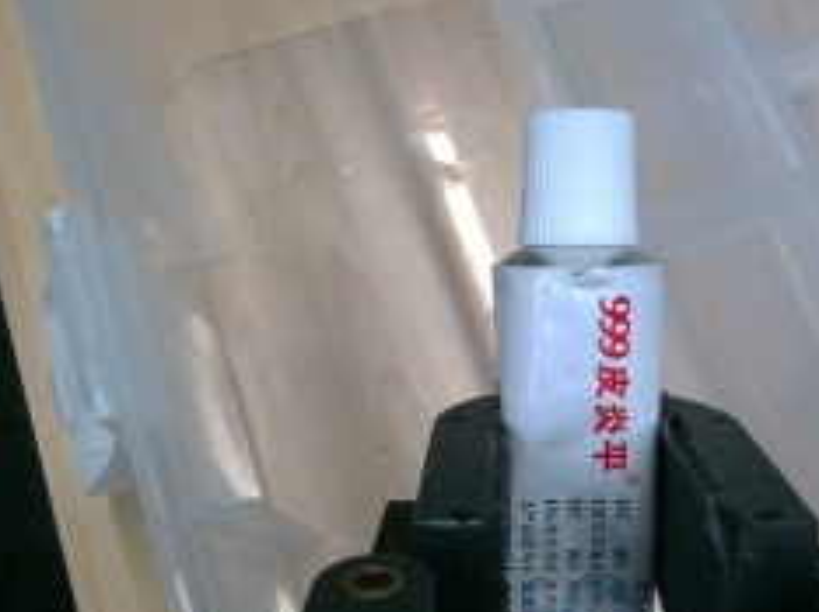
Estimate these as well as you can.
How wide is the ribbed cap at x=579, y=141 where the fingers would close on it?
0.014m.
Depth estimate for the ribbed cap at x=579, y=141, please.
0.096m.
